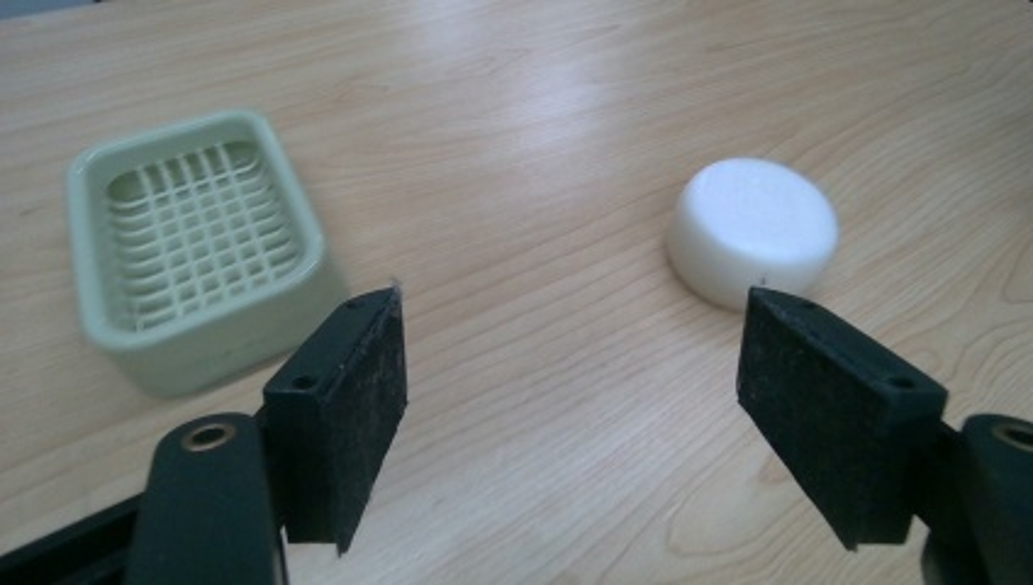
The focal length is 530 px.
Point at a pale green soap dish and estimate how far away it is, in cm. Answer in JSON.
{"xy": [210, 286], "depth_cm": 21.2}
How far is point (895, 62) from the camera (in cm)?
35.0
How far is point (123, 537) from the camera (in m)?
0.061
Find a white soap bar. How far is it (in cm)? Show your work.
Pixel: (754, 232)
Endpoints: (675, 210), (828, 261)
Apparent size = √((828 − 675)² + (261 − 210)²) = 161 px
Real size ≈ 6.1 cm
Distance from the camera = focal length × real size ÷ apparent size = 530 × 6.1 ÷ 161 = 20.1 cm
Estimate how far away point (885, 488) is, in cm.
6.8
